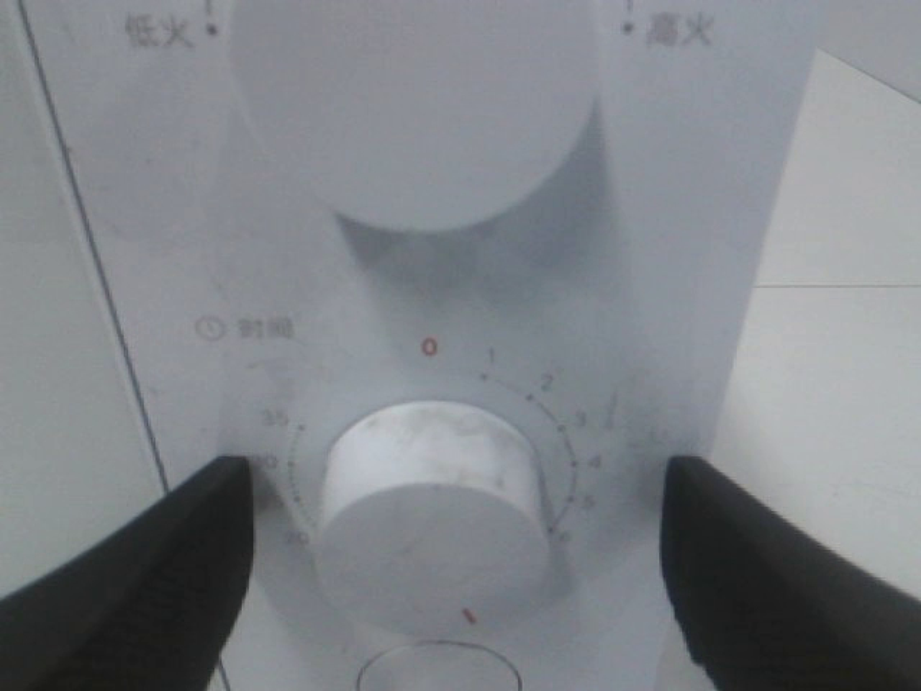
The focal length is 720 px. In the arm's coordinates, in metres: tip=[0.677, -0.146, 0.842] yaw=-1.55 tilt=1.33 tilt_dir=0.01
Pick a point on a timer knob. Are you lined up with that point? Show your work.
Timer knob: at (433, 497)
Going straight down, the gripper lands at: (461, 504)
Gap right in the image ~ -0.004 m
Gap up in the image ~ -0.011 m
Image right, in the arm's axes = (cos(yaw), sin(yaw)) = (cos(-1.55), sin(-1.55)) = (0.021, -1.000)
Image up, in the arm's axes = (-sin(yaw), cos(yaw)) = (1.000, 0.021)
Move = gap right * image right + gap up * image up = -0.004 * (0.021, -1.000) + (-0.011) * (1.000, 0.021) = (-0.011, 0.004) m
Target = tip + move = (0.677, -0.146) + (-0.011, 0.004) = (0.666, -0.142) m
Length of the move = sqrt((-0.011)**2 + 0.004**2) = 0.012 m
Lined up (within 0.02 m)? 0.012 < 0.02, so yes
